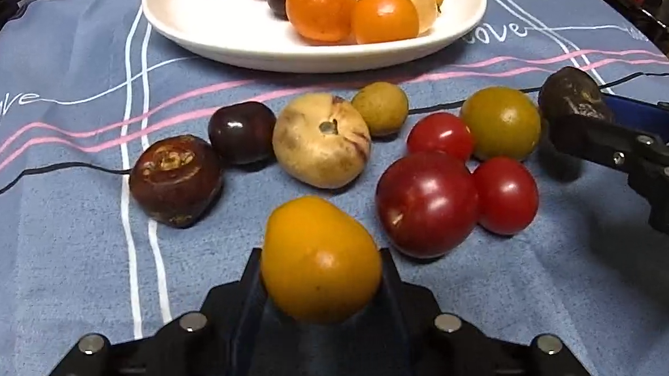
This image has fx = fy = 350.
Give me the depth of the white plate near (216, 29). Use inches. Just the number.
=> 8.6
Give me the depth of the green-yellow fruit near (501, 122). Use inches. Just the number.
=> 5.3
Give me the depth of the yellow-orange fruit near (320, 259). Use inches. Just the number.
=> 3.8
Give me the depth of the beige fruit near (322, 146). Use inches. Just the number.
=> 5.3
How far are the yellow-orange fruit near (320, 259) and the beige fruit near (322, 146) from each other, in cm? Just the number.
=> 5.1
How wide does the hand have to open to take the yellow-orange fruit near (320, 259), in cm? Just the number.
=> 4.0
